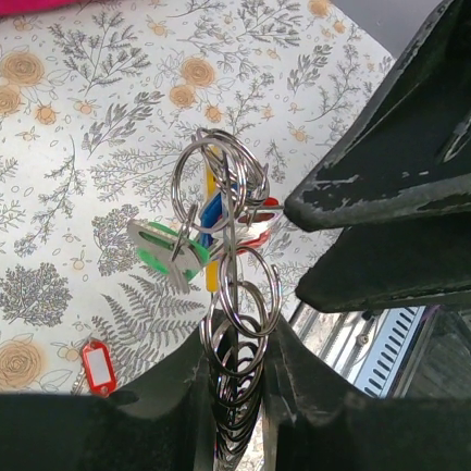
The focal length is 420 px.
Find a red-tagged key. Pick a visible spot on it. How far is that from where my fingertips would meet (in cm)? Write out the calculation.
Where the fingertips would meet: at (239, 319), depth: about 14.9 cm
Red-tagged key: at (94, 354), depth: about 36.6 cm
Forward = object depth - fingertip depth = 36.6 - 14.9 = 21.7 cm
Right of the fingertips: about -13.2 cm
Down from the fingertips: about 5.7 cm
Distance = sqrt(forward^2 + right^2 + down^2) = sqrt(21.7^2 + (-13.2)^2 + 5.7^2) = 26.0 cm
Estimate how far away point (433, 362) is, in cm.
48.6
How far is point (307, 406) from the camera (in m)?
0.069
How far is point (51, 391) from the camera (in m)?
0.352
